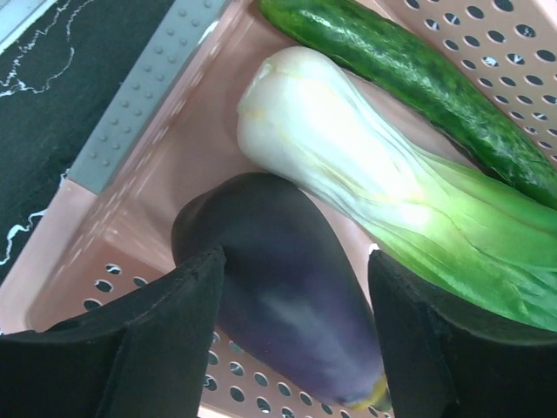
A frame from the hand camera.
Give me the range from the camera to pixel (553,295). 18.4 cm
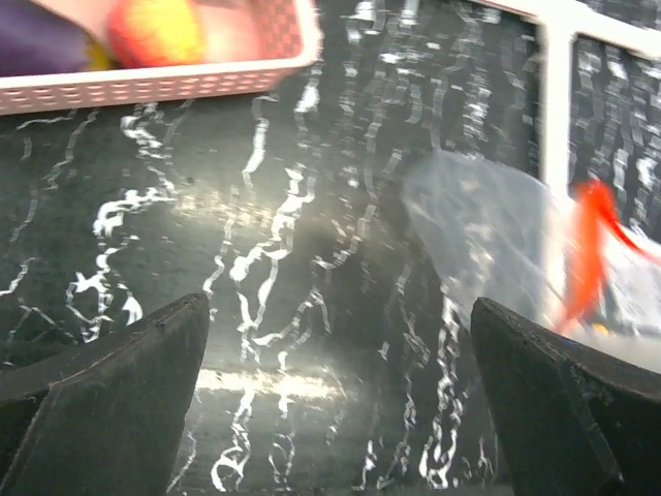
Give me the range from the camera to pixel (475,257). 47.4 cm
